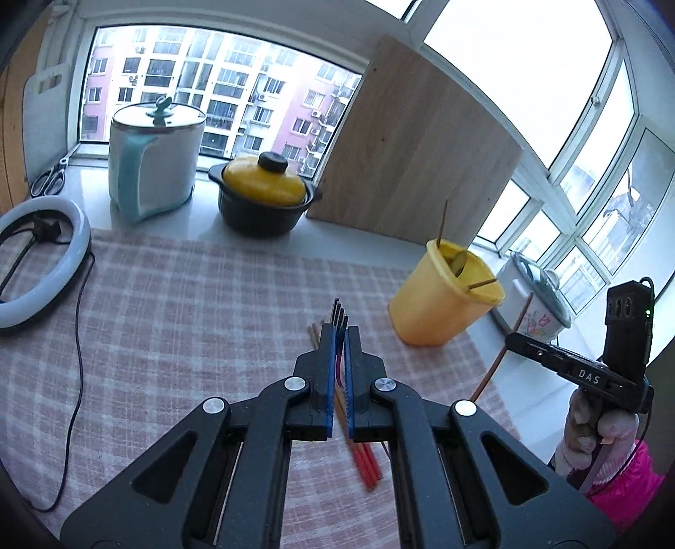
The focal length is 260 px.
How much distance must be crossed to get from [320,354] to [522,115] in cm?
98.0

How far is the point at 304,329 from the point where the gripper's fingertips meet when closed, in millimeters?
208

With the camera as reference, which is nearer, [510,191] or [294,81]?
[294,81]

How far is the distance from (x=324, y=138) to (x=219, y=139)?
24.3cm

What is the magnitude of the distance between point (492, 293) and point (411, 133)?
350mm

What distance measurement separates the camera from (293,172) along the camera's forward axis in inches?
17.19

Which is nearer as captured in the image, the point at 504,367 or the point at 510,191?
the point at 504,367

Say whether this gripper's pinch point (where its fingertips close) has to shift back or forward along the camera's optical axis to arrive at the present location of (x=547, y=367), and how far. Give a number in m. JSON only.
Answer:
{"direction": "forward", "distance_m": 0.032}

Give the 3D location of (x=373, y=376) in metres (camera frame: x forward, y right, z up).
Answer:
(0.085, 0.012, -0.039)

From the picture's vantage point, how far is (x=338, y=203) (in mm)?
533

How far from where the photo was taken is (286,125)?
20.29 inches

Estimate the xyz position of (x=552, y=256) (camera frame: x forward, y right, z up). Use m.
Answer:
(1.310, 1.436, 0.072)

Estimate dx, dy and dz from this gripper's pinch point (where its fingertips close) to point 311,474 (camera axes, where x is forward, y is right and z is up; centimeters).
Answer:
(6.6, -2.6, -17.0)

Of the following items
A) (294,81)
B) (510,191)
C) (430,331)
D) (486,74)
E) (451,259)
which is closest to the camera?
(430,331)

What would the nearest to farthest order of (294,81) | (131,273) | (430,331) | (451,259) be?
(131,273) → (430,331) → (451,259) → (294,81)

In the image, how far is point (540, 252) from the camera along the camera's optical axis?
1.332 m

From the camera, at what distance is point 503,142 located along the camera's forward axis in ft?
1.783

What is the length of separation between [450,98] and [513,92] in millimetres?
374

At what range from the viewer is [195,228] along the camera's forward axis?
365mm

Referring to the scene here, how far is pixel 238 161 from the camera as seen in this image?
1.244ft

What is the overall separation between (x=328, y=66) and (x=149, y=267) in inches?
19.71

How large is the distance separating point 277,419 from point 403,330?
1.136 feet

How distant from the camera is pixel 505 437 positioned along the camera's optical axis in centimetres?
4.9

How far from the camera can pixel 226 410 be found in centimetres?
6.4

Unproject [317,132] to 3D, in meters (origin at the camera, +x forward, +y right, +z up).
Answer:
(0.546, -0.047, 0.311)

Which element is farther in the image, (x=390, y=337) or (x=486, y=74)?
(x=486, y=74)

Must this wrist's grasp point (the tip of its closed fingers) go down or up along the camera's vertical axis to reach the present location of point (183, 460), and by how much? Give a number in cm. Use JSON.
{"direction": "down", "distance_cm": 1.8}
